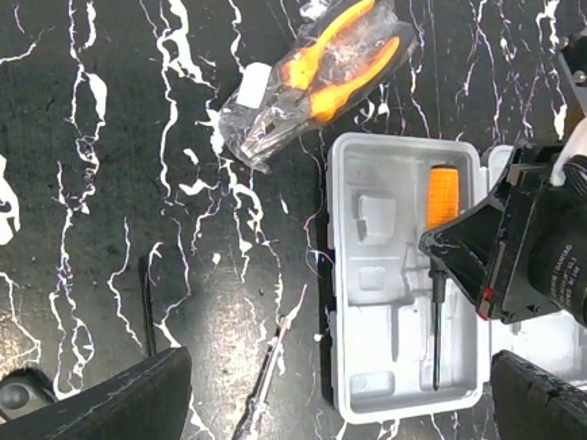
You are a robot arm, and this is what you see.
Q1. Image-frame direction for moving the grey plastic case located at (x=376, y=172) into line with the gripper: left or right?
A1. left

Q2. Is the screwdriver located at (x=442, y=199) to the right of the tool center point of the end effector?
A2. yep

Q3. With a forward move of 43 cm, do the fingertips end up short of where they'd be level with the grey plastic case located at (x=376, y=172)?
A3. nope

